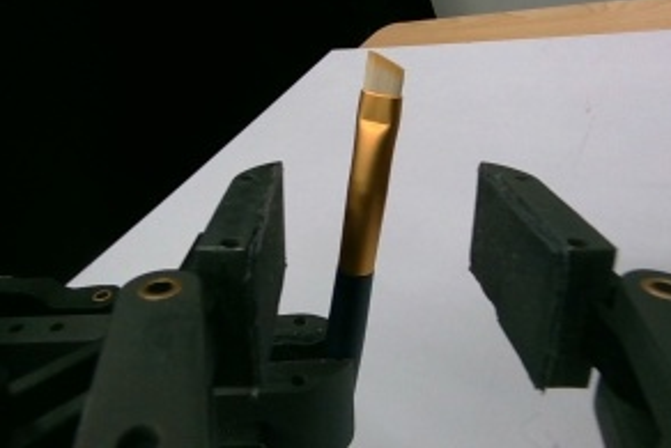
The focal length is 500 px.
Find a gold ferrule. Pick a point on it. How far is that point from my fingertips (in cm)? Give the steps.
Where the fingertips would meet: pixel (376, 201), depth ~ 11.2 cm
Gold ferrule: pixel (380, 109), depth ~ 8.9 cm
Ahead = object depth - fingertip depth = 8.9 - 11.2 = -2.3 cm
Right of the fingertips ~ -0.1 cm
Down from the fingertips ~ -1.8 cm
Distance = sqrt(ahead**2 + right**2 + down**2) = sqrt((-2.3)**2 + (-0.1)**2 + (-1.8)**2) = 2.9 cm
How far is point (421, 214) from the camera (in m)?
0.327
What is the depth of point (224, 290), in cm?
7.1
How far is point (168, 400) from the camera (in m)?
0.049
